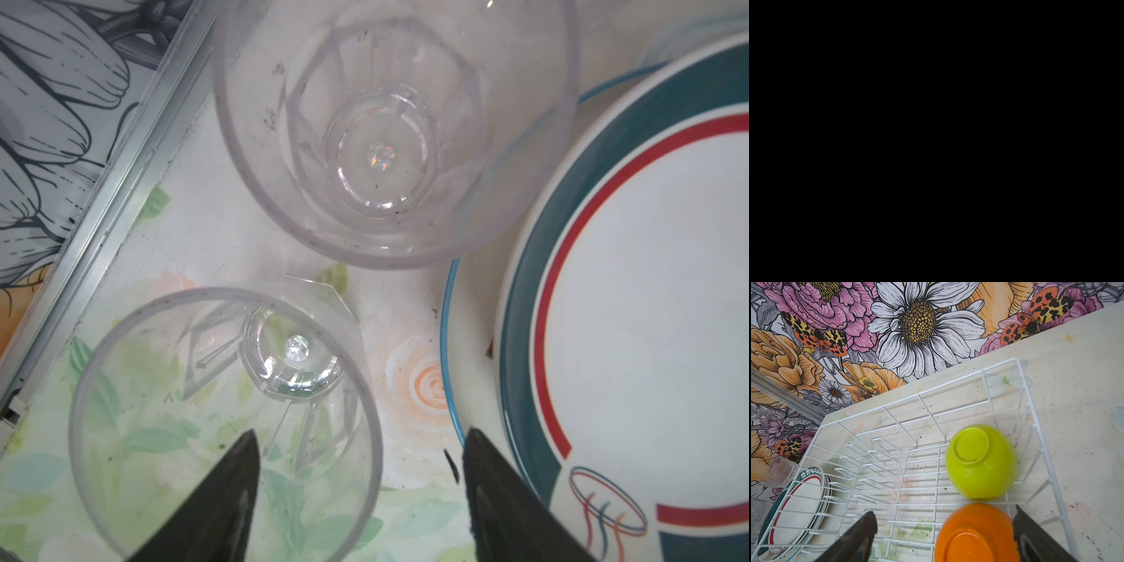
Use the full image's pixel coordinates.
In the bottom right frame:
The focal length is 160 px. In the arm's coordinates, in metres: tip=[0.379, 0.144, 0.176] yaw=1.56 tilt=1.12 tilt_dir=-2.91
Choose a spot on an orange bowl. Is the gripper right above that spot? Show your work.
Orange bowl: at (977, 534)
Where the gripper would land: (981, 530)
Gap right in the picture ≈ -0.005 m
Gap up in the picture ≈ -0.003 m
Picture right, in the arm's axes = (cos(yaw), sin(yaw)) = (cos(1.56), sin(1.56)) = (0.011, 1.000)
Picture up, in the arm's axes = (-sin(yaw), cos(yaw)) = (-1.000, 0.011)
Move = gap right × picture right + gap up × picture up = -0.005 × (0.011, 1.000) + (-0.003) × (-1.000, 0.011) = (0.003, -0.005) m
New position = tip + move = (0.379, 0.144) + (0.003, -0.005) = (0.382, 0.139) m
Distance to move = √(0.003² + (-0.005)²) = 0.006 m
Lined up (within 0.02 m)? 0.006 < 0.02, so yes
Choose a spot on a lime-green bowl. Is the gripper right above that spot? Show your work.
Lime-green bowl: at (981, 461)
Where the gripper would land: (981, 530)
Gap right in the picture ≈ 0.010 m
Gap up in the picture ≈ 0.069 m
Picture right, in the arm's axes = (cos(yaw), sin(yaw)) = (cos(1.56), sin(1.56)) = (0.011, 1.000)
Picture up, in the arm's axes = (-sin(yaw), cos(yaw)) = (-1.000, 0.011)
Move = gap right × picture right + gap up × picture up = 0.010 × (0.011, 1.000) + 0.069 × (-1.000, 0.011) = (-0.069, 0.011) m
New position = tip + move = (0.379, 0.144) + (-0.069, 0.011) = (0.310, 0.155) m
Distance to move = √((-0.069)² + 0.011²) = 0.070 m
Lined up (within 0.02 m)? 0.070 ≥ 0.02, so no
